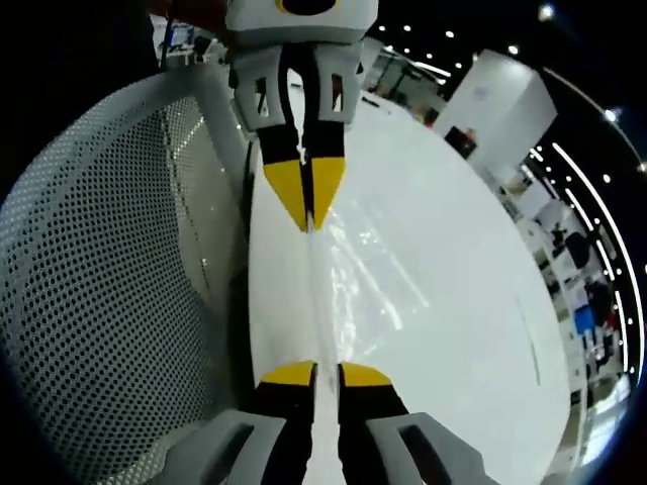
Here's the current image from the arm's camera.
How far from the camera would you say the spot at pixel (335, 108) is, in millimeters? 113 mm
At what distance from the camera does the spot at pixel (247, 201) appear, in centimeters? 25.2 cm
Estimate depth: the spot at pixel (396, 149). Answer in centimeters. 56.0 cm
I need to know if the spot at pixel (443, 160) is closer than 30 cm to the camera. nope
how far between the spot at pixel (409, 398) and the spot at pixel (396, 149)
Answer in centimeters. 62.3 cm
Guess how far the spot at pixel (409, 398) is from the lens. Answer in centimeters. 16.9 cm
